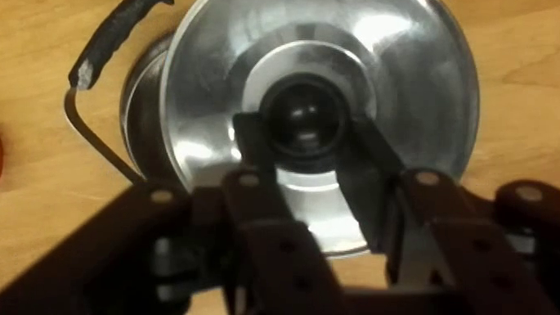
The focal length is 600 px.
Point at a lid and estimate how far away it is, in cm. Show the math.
Position in the image: (319, 11)
Endpoints: (163, 70), (471, 59)
Size in pixels = √((471 - 163)² + (70 - 59)²) = 308 px
True size ≈ 9.0 cm
Depth = focal length · true size / size in pixels = 600 · 9.0 / 308 = 17.5 cm
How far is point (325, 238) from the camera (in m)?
0.18
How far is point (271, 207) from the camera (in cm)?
11.7
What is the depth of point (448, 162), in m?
0.17
